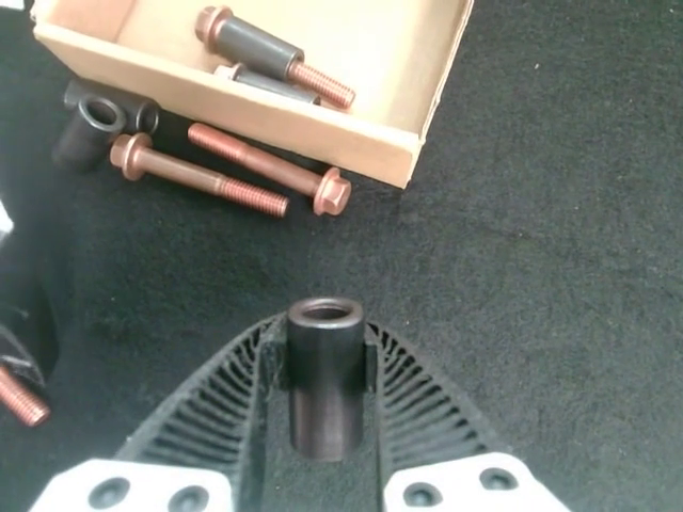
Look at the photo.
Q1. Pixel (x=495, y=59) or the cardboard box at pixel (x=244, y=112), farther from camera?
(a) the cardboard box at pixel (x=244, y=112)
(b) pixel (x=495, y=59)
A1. (b)

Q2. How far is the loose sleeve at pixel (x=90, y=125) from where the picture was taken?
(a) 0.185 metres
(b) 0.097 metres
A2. (a)

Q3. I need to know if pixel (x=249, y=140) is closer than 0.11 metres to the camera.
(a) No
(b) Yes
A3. (a)

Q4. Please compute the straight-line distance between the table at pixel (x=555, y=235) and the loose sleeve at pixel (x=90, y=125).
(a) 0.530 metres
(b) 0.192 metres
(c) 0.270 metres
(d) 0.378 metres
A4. (b)

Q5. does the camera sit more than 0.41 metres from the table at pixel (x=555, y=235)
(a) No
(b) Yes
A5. (a)

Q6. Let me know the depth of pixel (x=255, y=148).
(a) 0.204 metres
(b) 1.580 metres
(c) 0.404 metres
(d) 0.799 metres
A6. (a)

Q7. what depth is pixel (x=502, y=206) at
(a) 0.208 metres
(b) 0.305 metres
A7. (a)

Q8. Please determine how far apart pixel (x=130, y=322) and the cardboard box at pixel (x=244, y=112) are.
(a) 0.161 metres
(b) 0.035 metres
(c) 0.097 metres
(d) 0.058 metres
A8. (c)

